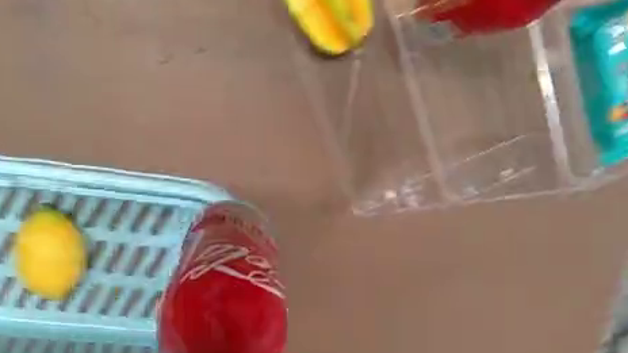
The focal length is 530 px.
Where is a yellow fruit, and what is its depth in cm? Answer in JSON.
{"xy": [50, 245], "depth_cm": 48.2}
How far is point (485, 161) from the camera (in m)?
0.577
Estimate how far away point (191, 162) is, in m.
0.537
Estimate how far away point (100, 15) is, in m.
0.493
